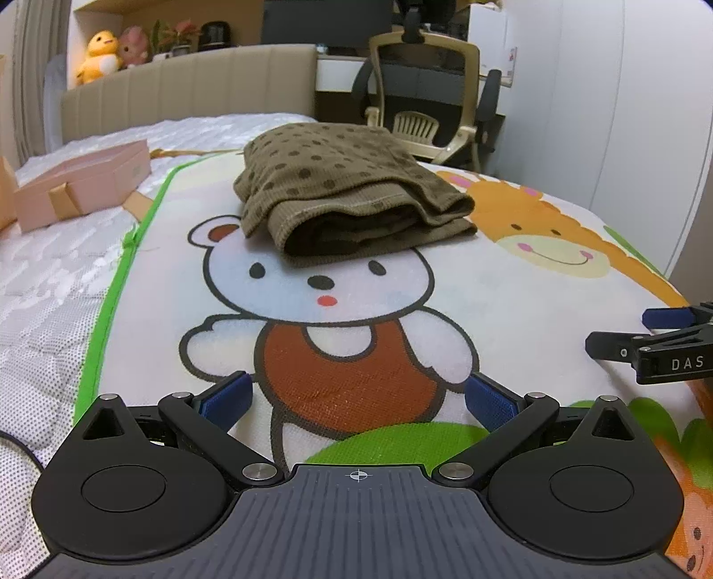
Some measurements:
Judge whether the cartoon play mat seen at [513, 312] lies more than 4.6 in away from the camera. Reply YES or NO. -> YES
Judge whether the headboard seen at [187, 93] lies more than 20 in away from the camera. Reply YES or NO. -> YES
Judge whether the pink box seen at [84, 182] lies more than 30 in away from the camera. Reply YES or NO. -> NO
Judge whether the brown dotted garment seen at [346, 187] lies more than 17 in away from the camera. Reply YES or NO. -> NO
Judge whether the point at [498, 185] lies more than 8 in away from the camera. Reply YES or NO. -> YES
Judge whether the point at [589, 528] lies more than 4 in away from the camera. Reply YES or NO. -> NO
